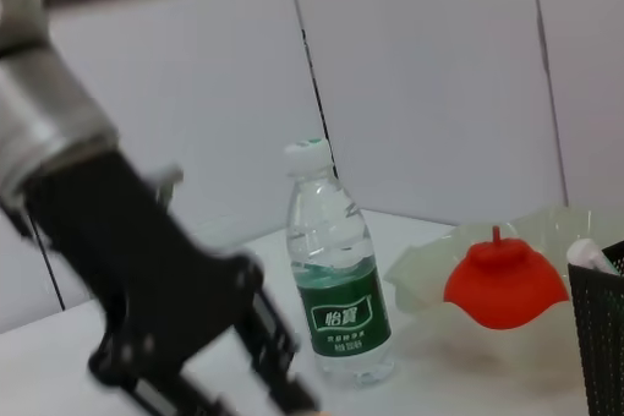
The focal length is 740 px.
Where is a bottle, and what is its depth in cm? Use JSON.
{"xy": [335, 264], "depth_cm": 49.9}
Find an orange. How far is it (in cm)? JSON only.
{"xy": [507, 288], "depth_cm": 51.6}
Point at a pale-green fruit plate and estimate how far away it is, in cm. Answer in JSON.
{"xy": [428, 273], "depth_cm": 60.2}
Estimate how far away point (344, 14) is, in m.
0.915
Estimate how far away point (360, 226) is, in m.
0.508
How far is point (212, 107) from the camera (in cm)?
97.0
